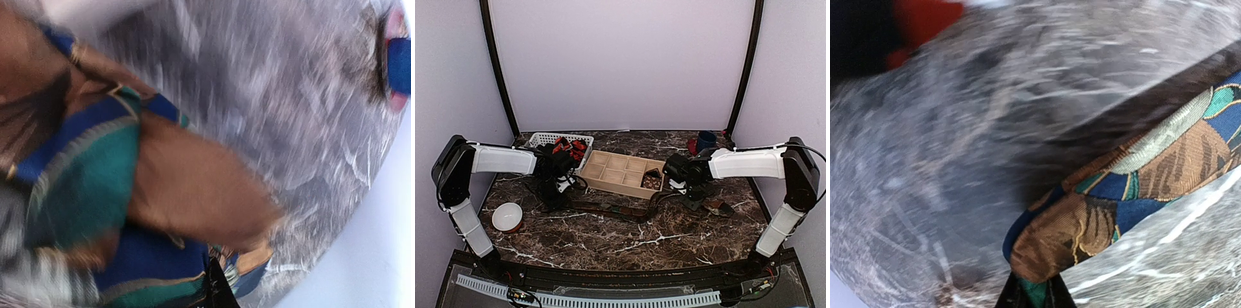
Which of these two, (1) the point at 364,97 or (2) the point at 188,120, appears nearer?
(2) the point at 188,120

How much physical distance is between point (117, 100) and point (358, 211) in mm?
394

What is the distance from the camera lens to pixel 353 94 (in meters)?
0.188

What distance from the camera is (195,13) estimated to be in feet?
0.344

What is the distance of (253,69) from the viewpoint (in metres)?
0.131

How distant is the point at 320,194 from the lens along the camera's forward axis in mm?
215

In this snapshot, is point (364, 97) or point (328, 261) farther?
point (328, 261)

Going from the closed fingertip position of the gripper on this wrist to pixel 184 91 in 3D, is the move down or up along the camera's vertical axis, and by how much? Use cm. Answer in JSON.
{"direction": "up", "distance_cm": 8.7}

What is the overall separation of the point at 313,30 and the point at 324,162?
12.7 cm

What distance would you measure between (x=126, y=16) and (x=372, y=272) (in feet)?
1.483

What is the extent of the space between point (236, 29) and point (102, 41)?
0.254ft

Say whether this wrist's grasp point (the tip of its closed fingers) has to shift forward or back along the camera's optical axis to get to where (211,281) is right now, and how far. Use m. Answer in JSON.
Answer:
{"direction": "back", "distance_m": 0.023}

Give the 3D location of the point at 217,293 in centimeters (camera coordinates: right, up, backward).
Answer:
(0.6, -4.7, -6.4)

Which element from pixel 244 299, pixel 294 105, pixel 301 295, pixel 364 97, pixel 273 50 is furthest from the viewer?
pixel 301 295

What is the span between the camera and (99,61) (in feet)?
0.293

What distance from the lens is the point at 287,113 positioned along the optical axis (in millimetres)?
156

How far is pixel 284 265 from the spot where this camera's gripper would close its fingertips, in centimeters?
20.0

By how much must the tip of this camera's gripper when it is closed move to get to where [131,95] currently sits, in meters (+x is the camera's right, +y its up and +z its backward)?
(-0.031, 0.079, 0.000)

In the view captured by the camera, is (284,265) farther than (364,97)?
Yes

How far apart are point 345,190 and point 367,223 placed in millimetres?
125

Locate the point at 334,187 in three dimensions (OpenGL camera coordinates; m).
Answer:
(0.162, -0.040, -0.227)

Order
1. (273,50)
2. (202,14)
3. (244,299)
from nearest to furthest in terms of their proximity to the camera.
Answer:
(202,14) < (273,50) < (244,299)

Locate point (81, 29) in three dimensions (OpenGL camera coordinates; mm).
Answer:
(-57, 61, -85)

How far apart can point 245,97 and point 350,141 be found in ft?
0.539

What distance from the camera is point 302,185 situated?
193 mm

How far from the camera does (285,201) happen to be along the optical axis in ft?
0.625

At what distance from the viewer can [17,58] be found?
0.217 ft
